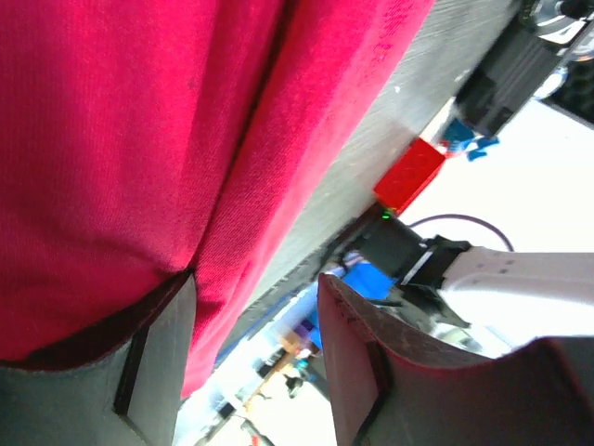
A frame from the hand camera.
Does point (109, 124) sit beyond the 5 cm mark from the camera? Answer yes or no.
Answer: Yes.
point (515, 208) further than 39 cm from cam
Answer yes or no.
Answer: Yes.
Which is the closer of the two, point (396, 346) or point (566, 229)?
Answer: The nearer to the camera, of point (396, 346) and point (566, 229), is point (396, 346).
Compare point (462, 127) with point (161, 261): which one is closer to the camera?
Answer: Of point (462, 127) and point (161, 261), the camera is closer to point (161, 261).
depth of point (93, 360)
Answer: The camera depth at point (93, 360) is 5.8 cm.
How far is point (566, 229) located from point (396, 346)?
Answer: The Euclidean distance from point (566, 229) to point (396, 346) measures 71.8 cm.
